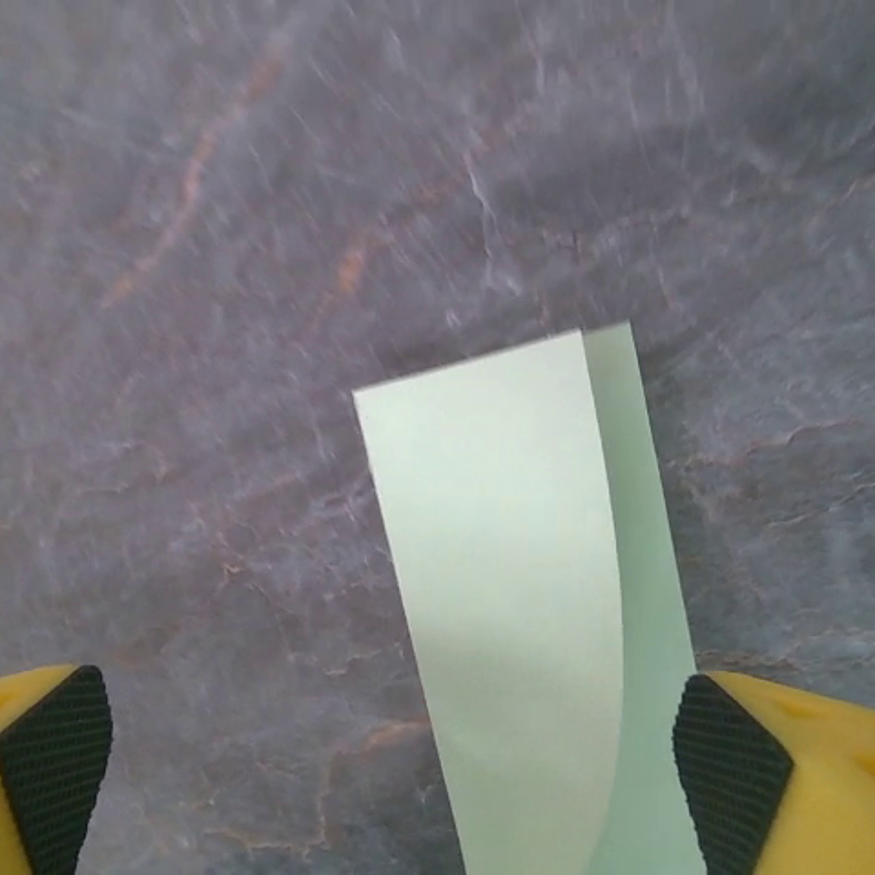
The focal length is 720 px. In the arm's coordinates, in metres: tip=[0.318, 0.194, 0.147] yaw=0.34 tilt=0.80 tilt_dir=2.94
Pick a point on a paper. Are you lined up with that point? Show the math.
Paper: at (525, 737)
Where the gripper would land if lowered straight down: (716, 534)
Gap right in the picture ~ -0.056 m
Gap up in the picture ~ -0.076 m
Picture right, in the arm's axes = (cos(yaw), sin(yaw)) = (cos(0.34), sin(0.34)) = (0.943, 0.333)
Picture up, in the arm's axes = (-sin(yaw), cos(yaw)) = (-0.333, 0.943)
Move = gap right * picture right + gap up * picture up = -0.056 * (0.943, 0.333) + (-0.076) * (-0.333, 0.943) = (-0.028, -0.090) m
New position = tip + move = (0.318, 0.194) + (-0.028, -0.090) = (0.290, 0.104) m
Distance to move = sqrt((-0.028)**2 + (-0.090)**2) = 0.094 m
Lined up (within 0.02 m)? 0.094 >= 0.02, so no
